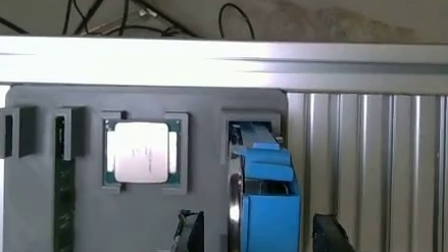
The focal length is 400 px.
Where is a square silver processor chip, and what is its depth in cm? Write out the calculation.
Pixel: (137, 145)
Edge pixels: (106, 152), (168, 152)
Apparent size = 168 - 106 = 62 px
Physical size ≈ 4.4 cm
Distance from the camera = focal length * physical size / apparent size = 400 * 4.4 / 62 = 28.4 cm
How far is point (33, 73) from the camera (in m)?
0.302
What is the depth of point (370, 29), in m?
1.155
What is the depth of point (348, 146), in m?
0.301
